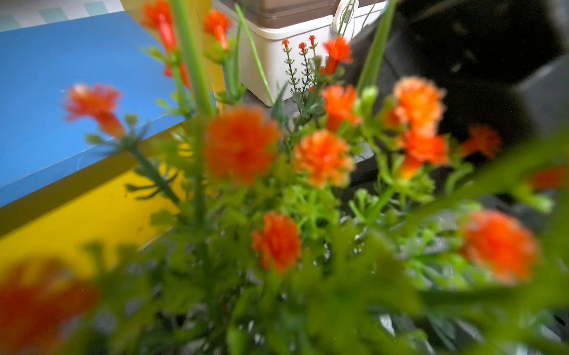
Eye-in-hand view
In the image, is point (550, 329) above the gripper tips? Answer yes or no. No.
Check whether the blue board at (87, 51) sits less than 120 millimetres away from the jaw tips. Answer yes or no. No.
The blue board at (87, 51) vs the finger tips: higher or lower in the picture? Higher.
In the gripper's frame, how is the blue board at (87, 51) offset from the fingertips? Left by 191 millimetres, up by 99 millimetres, forward by 156 millimetres.
